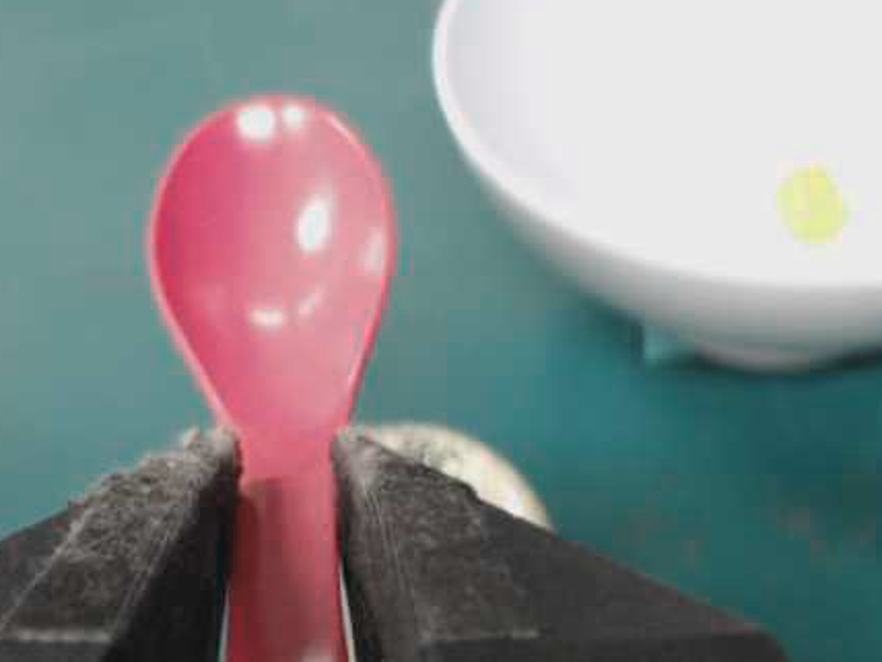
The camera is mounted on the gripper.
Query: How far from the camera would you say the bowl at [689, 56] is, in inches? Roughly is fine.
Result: 14 in or so.
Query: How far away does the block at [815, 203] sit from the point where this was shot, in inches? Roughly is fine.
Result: 13 in from the camera.
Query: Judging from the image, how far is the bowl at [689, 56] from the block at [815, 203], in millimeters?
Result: Somewhere around 54 mm.
